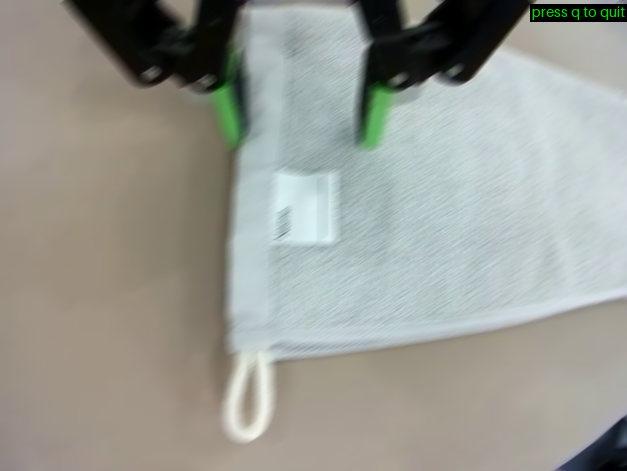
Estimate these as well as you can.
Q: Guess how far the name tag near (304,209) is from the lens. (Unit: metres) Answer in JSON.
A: {"answer_m": 0.147}
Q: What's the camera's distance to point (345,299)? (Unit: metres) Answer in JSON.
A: {"answer_m": 0.146}
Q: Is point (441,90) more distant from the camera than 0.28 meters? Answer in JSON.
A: {"answer": false}
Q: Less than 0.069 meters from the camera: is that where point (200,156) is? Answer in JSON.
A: {"answer": false}
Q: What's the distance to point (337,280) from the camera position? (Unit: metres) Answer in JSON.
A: {"answer_m": 0.147}
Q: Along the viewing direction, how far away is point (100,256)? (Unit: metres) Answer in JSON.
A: {"answer_m": 0.132}
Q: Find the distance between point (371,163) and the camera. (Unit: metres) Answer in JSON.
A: {"answer_m": 0.161}
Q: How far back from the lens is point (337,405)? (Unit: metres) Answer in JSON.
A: {"answer_m": 0.138}
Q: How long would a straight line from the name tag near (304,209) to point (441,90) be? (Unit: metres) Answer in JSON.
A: {"answer_m": 0.109}
